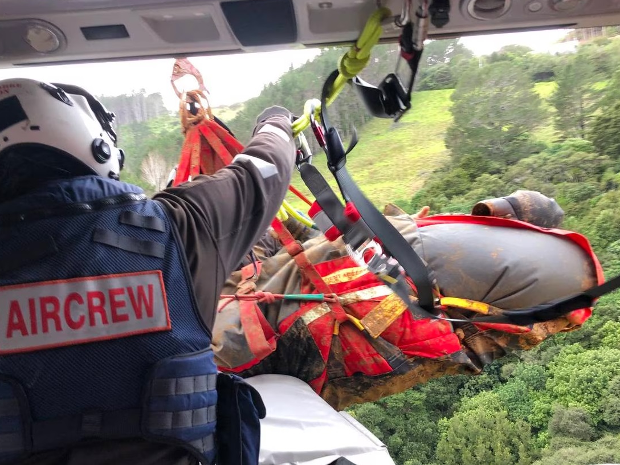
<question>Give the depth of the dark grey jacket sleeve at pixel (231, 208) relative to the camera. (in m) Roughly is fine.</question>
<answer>Roughly 1.04 m.</answer>
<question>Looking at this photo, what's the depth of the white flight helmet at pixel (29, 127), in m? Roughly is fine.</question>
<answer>Around 0.95 m.</answer>
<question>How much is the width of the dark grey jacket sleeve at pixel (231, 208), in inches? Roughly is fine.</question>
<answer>It's about 6 in across.</answer>
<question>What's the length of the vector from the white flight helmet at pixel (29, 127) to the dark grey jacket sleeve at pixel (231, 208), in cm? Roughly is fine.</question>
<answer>I'd say 35 cm.</answer>
